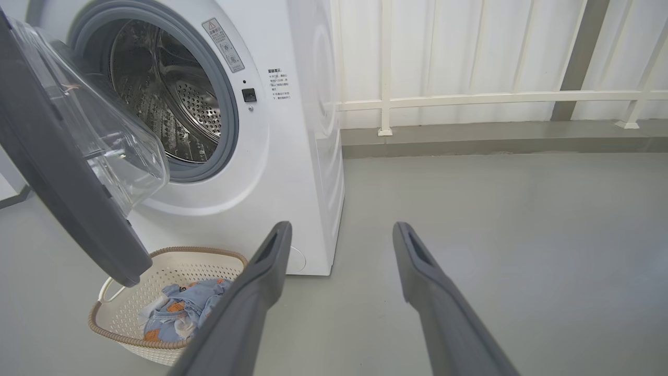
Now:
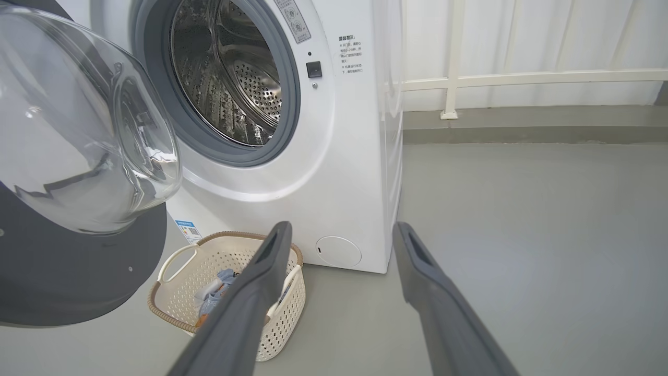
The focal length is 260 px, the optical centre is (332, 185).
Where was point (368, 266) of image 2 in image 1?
[312, 270]
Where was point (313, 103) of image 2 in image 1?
[250, 123]
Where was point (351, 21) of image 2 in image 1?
[278, 57]
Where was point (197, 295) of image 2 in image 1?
[141, 313]
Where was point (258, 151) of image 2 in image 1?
[200, 167]
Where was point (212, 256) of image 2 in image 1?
[156, 273]
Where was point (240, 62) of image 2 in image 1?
[182, 83]
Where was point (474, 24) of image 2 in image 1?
[401, 53]
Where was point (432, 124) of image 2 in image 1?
[370, 140]
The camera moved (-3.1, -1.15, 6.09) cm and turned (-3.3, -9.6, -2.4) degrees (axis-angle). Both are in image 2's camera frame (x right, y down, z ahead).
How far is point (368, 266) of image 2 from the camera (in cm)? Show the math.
Same point in image 1: (312, 270)
Lens distortion: small
With the camera's turn undone = (312, 270) rotated by (3.3, 9.6, 2.4) degrees = (352, 254)
Disparity in x = 352 - 368 = -16 px
Pixels from centre = 352 - 332 = 20 px
Depth = (focal length * move right - pixels from centre * move ahead) / disparity = (260 * (-3.1) - 20 * 6.09) / (-16) = (-806 - 121.8) / (-16) = -927.8 / (-16) = 58.0 cm
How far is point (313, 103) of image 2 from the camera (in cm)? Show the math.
Same point in image 1: (250, 123)
Lens distortion: small
With the camera's turn undone = (250, 123) rotated by (3.3, 9.6, 2.4) degrees = (298, 107)
Disparity in x = 298 - 313 = -15 px
Pixels from centre = 298 - 332 = -34 px
Depth = (focal length * move right - pixels from centre * move ahead) / disparity = (260 * (-3.1) - (-34) * 6.09) / (-15) = (-806 - (-207.06)) / (-15) = -598.94 / (-15) = 39.9 cm
